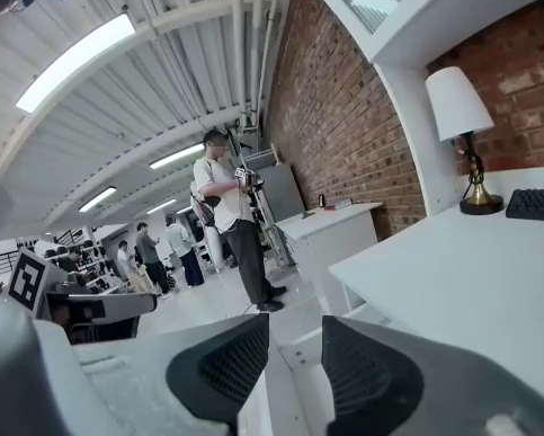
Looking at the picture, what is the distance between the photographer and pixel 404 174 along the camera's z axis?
0.717 m

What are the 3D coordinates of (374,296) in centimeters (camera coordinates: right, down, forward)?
(14.9, 11.5, 20.5)

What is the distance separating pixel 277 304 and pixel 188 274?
2430mm

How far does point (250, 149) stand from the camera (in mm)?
3633

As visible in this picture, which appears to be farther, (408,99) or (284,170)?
(284,170)

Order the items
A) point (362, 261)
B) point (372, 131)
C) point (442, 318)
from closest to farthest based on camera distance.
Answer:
point (442, 318) → point (362, 261) → point (372, 131)

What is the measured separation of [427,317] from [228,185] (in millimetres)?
1396

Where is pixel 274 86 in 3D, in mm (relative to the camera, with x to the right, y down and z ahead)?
(-15, -1737, 1977)

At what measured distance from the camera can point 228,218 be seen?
144.1cm

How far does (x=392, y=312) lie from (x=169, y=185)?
501.3 cm

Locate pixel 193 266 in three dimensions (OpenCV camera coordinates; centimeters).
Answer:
(-157.6, 92.9, 319.1)

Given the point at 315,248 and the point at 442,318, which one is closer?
the point at 442,318

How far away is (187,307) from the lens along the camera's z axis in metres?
2.425

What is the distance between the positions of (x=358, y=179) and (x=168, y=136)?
313.0 cm

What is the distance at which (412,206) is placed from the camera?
0.726 meters

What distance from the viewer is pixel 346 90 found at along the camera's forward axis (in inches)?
34.76

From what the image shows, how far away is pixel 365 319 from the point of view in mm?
329

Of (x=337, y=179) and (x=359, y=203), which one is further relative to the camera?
(x=337, y=179)

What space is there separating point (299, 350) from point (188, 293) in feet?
11.068

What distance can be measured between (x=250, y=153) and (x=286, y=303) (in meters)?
3.403

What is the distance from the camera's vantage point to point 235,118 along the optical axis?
2931 millimetres

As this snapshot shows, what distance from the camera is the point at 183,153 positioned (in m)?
3.030

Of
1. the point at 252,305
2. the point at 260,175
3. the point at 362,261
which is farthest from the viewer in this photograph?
the point at 260,175
